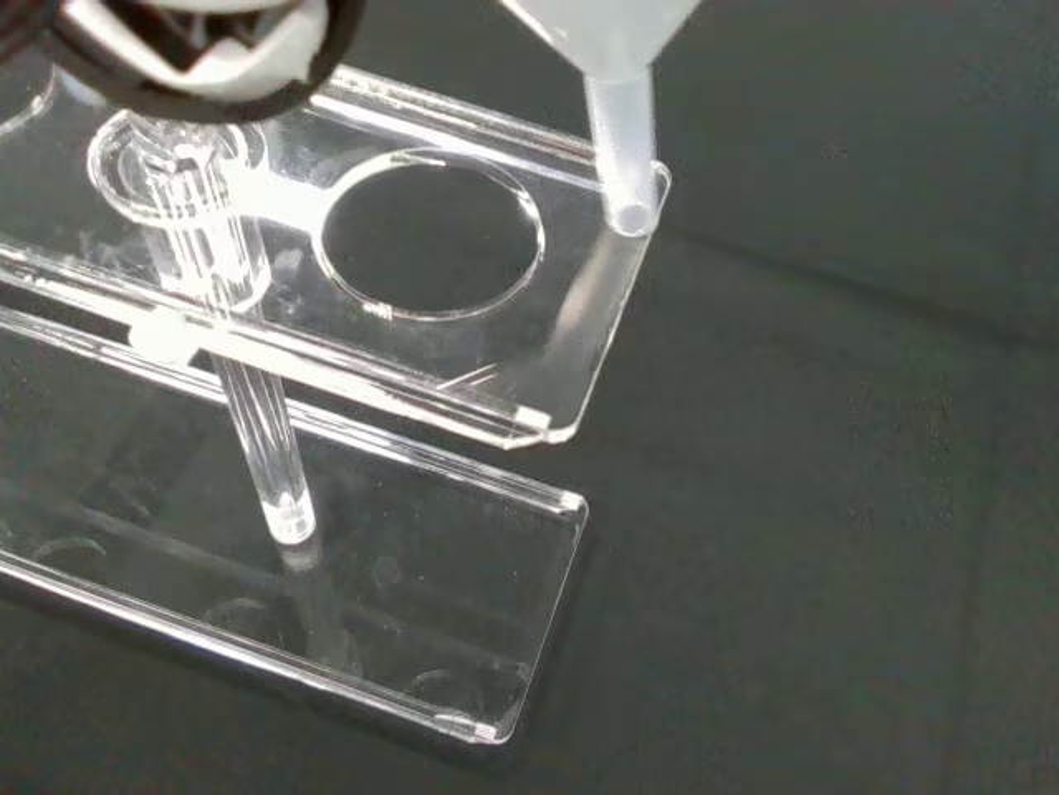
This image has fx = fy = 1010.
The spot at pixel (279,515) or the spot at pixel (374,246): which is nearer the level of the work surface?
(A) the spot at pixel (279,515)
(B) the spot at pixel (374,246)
A
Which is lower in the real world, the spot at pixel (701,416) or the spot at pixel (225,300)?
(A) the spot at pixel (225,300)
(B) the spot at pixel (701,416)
B
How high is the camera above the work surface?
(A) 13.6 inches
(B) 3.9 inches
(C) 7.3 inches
A
